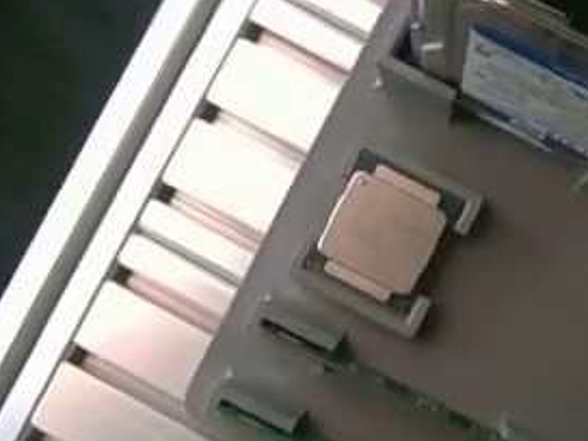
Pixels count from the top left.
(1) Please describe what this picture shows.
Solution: A grey tray holds a square metal-topped processor, thin circuit boards in slots and a part with a blue and white label, seen at a tilt from above.
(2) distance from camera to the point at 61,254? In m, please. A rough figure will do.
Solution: 0.39m
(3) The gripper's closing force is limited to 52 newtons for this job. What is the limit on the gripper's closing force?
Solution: 52 newtons
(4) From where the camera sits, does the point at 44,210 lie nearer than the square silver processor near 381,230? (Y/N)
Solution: N
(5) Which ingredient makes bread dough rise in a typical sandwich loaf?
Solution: Yeast
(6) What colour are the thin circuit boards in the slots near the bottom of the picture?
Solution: Green
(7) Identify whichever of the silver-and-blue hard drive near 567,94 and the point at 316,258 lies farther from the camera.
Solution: the point at 316,258
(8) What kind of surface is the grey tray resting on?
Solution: It rests on a pale surface made of slats or rollers with dark gaps between them, beside a long rail.
